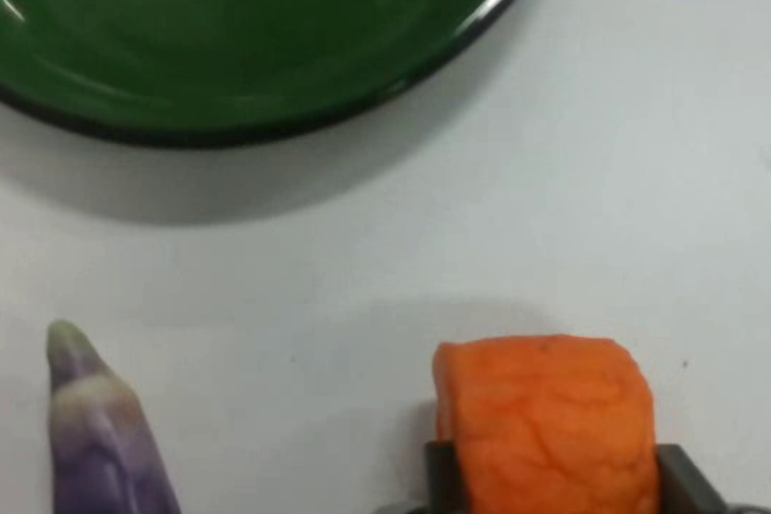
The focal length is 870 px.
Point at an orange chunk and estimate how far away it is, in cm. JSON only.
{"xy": [551, 448], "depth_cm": 16.8}
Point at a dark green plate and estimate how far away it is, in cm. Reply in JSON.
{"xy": [248, 118], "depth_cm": 24.0}
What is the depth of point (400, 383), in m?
0.251
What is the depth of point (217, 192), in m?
0.266
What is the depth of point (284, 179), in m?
0.266
